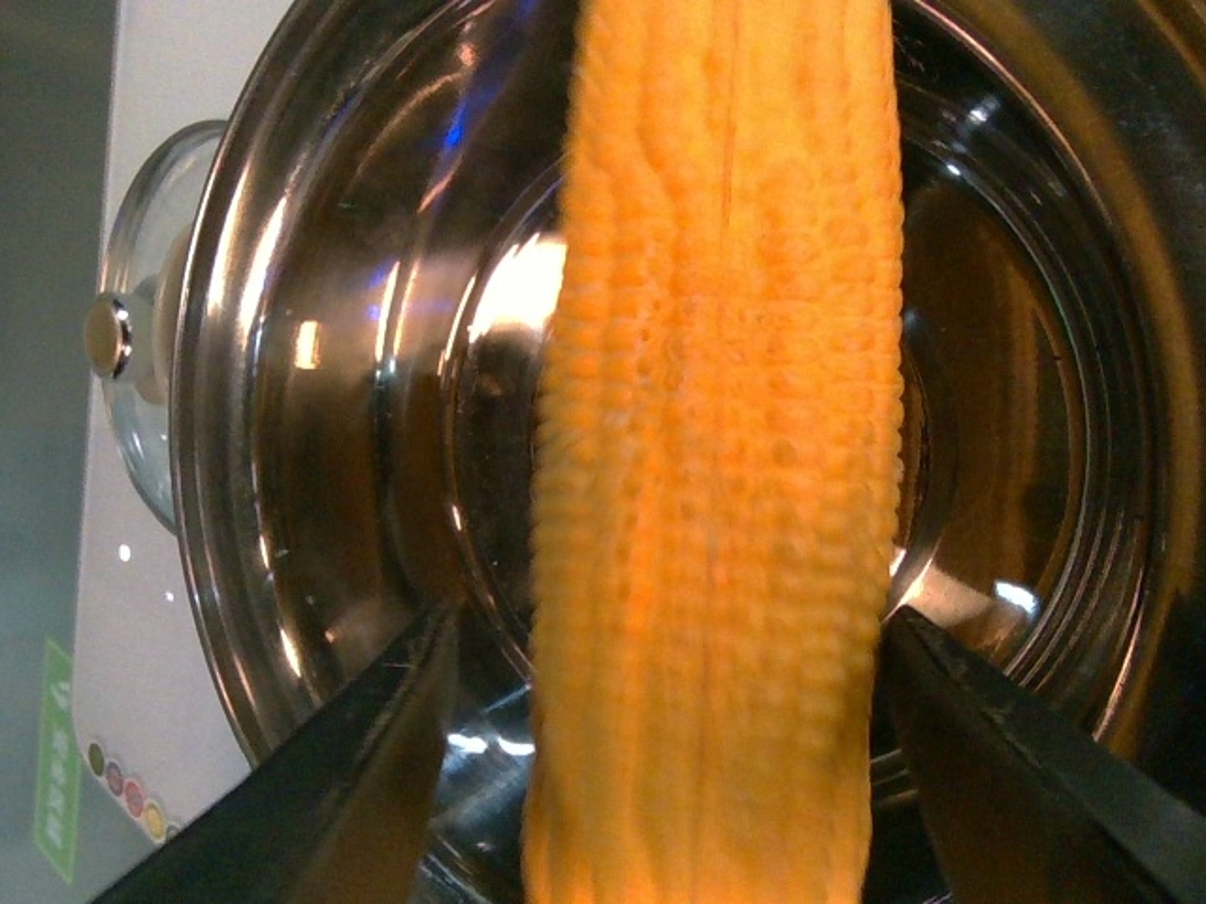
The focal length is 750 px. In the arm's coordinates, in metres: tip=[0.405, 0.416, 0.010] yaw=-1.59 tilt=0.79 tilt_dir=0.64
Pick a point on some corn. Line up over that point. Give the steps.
Corn: at (717, 473)
Spot straight below the gripper: (662, 629)
Error right in the image ≈ 0.014 m
Error up in the image ≈ 0.019 m
Image right, in the arm's axes = (cos(yaw), sin(yaw)) = (cos(-1.59), sin(-1.59)) = (-0.019, -1.000)
Image up, in the arm's axes = (-sin(yaw), cos(yaw)) = (1.000, -0.019)
Move = error right × image right + error up × image up = 0.014 × (-0.019, -1.000) + 0.019 × (1.000, -0.019) = (0.019, -0.014) m
Target = tip + move = (0.405, 0.416) + (0.019, -0.014) = (0.424, 0.402) m
Length of the move = √(0.019² + (-0.014)²) = 0.024 m
Lined up already (within 0.02 m)? 0.024 ≥ 0.02, so no
